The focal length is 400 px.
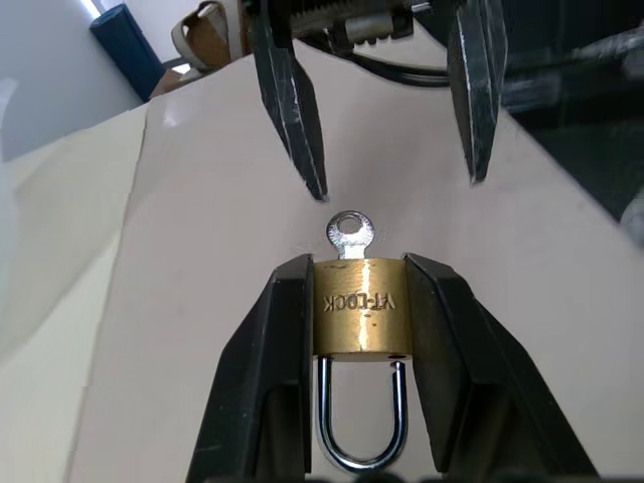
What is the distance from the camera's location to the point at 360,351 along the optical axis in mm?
88

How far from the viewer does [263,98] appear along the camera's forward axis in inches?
5.13

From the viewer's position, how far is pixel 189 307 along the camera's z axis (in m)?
0.31

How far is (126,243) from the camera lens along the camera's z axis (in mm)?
402

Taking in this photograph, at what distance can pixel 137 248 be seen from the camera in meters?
0.39

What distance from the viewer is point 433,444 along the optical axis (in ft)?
0.25

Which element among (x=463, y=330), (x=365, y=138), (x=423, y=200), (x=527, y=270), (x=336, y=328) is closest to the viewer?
(x=463, y=330)

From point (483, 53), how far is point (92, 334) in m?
0.35

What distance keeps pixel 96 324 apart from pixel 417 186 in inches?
11.46

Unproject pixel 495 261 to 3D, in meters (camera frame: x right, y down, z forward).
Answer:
(0.111, 0.009, 0.250)

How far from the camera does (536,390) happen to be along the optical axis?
0.06 meters

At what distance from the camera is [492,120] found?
0.11 meters

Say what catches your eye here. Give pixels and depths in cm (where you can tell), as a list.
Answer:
- steel shackle [360,444]
- small brass padlock [360,307]: 9.2 cm

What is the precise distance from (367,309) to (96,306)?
1.108ft

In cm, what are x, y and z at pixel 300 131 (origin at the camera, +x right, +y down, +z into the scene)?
(-0.6, -3.6, 12.4)

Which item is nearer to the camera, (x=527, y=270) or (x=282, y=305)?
(x=282, y=305)

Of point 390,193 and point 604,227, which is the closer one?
point 604,227

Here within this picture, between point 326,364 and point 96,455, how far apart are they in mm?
244
